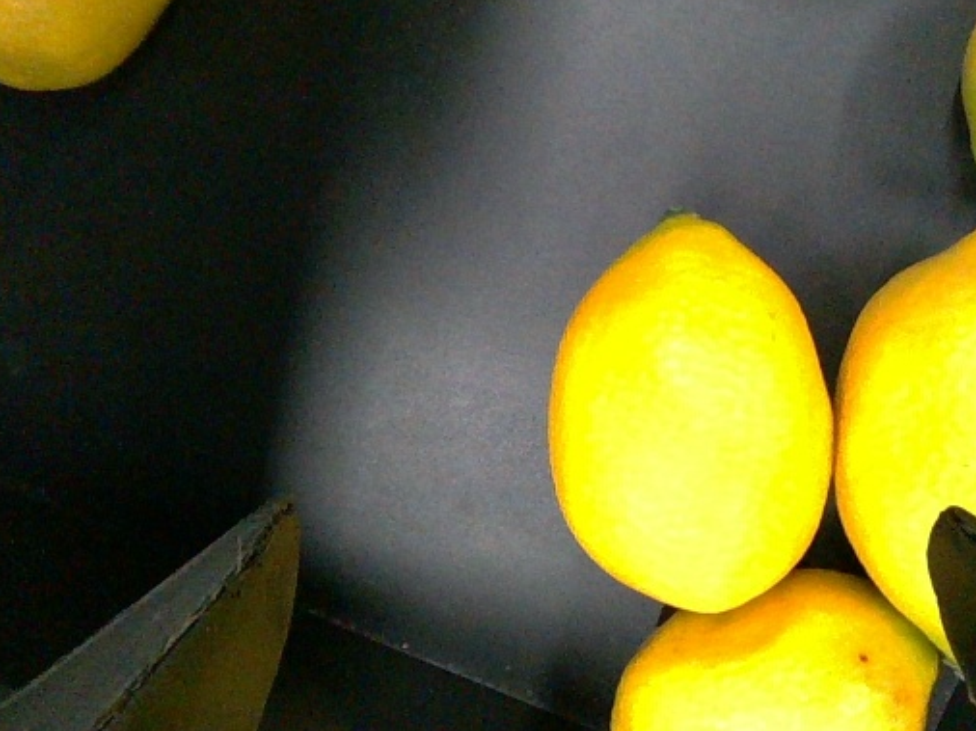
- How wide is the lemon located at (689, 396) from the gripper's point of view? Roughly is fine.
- Approx. 0.06 m.
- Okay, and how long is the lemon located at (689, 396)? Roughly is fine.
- Approx. 0.09 m.
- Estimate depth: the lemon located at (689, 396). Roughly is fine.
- Approx. 0.15 m.
